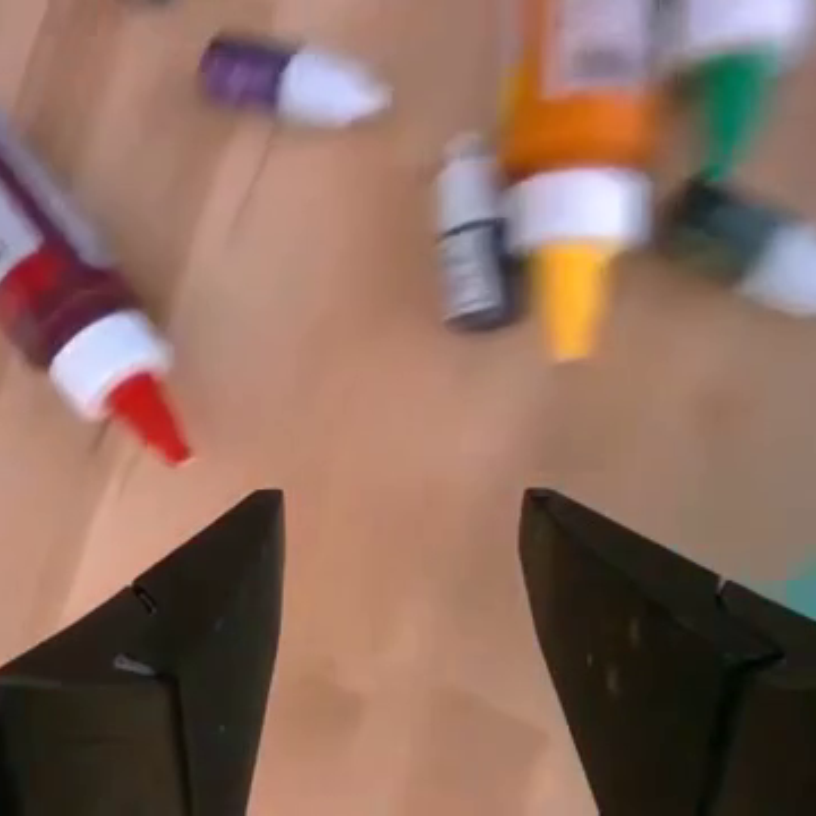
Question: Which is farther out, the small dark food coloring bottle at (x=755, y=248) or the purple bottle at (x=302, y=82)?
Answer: The purple bottle

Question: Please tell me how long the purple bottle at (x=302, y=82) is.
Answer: 5 cm

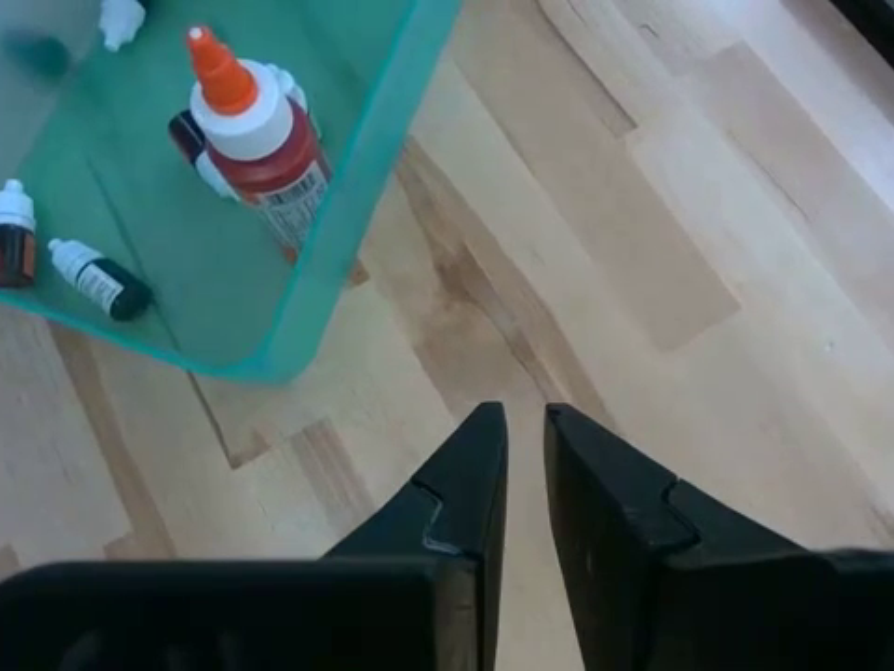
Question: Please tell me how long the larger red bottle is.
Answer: 6 cm

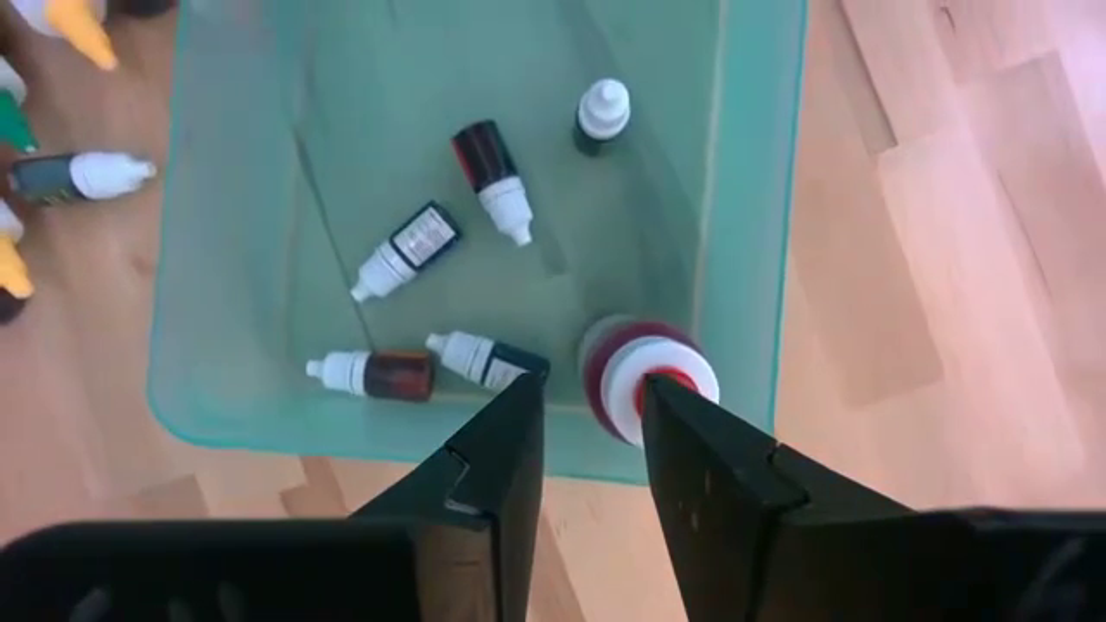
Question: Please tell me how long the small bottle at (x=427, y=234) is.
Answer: 5 cm

